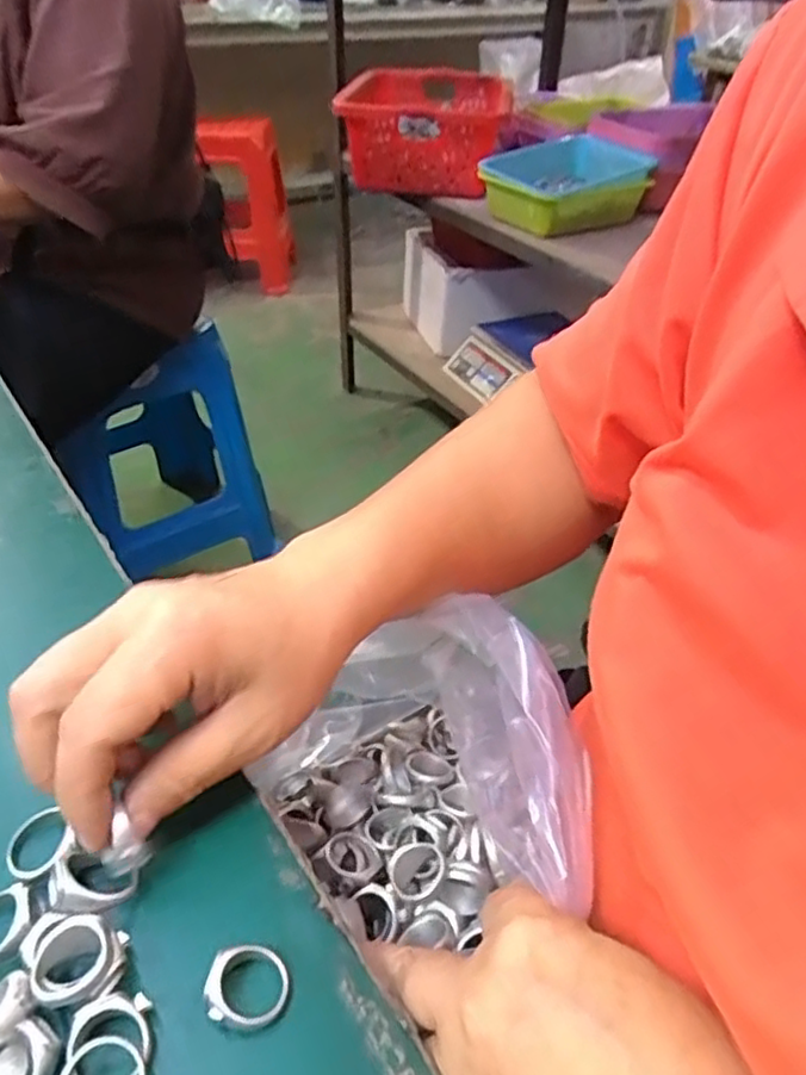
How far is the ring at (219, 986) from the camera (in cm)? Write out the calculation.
Edge pixels: (202, 989), (291, 989)
True size ~ 2.6 cm
Size in the image = 291 - 202 = 89 px
Focal length ~ 750 px
Depth = focal length * true size / size in the image = 750 * 2.6 / 89 = 21.9 cm
